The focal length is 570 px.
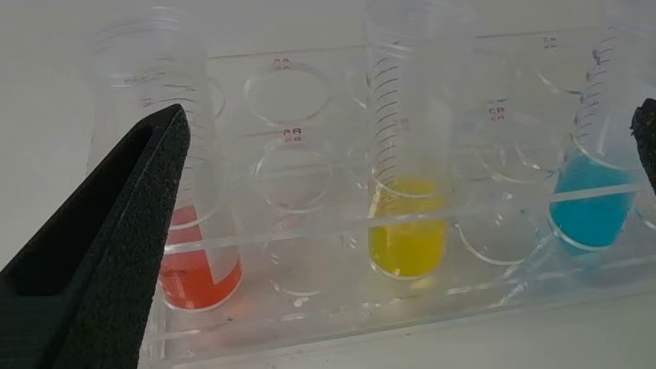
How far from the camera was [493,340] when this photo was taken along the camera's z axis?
0.754ft

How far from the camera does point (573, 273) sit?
247 millimetres

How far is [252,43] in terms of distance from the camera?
0.333 metres

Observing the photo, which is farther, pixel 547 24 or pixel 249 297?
pixel 547 24

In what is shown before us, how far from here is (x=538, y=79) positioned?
1.051 ft

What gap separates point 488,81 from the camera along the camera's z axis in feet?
1.045

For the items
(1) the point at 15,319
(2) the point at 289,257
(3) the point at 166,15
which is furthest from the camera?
(3) the point at 166,15

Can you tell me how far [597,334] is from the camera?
0.231 metres

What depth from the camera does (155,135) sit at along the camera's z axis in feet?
0.355

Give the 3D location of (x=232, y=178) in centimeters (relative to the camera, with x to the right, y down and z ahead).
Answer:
(-4.5, -0.3, 27.5)

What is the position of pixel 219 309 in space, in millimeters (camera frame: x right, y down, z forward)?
(-43, 49, 234)

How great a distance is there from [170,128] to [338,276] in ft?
0.478

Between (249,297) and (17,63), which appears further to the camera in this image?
(17,63)

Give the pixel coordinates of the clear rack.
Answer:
(306, 317)

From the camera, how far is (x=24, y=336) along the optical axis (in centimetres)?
7.1

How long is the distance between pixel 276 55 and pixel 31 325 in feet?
0.891

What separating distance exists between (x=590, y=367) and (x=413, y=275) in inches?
3.12

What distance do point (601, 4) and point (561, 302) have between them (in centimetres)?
22.9
